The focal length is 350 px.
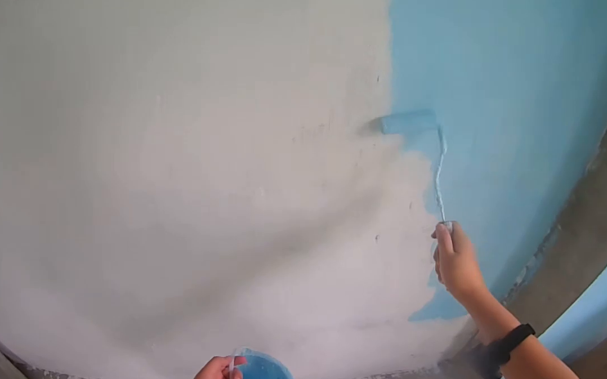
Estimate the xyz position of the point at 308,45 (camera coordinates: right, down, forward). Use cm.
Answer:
(0.1, -20.0, 45.6)

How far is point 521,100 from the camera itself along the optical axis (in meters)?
0.53

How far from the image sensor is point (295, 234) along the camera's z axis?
72.2cm

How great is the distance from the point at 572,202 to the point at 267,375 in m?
0.83

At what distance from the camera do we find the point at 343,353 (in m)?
1.20

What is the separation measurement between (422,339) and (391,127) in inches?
37.50

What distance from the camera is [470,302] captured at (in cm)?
42.8

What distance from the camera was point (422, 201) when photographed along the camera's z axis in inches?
26.24

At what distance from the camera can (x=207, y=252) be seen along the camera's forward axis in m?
0.73

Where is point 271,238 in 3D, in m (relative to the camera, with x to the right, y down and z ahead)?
(-0.067, 0.101, 0.721)

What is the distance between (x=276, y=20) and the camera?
1.405 ft

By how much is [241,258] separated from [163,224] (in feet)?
0.65

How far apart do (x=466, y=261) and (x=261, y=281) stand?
1.732 ft

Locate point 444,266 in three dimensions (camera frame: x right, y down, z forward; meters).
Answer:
(0.203, 0.113, 0.467)

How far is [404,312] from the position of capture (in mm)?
990

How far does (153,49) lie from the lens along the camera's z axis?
17.44 inches

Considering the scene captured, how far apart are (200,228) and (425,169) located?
45.0 cm

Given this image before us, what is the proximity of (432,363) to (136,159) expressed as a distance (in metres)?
1.50
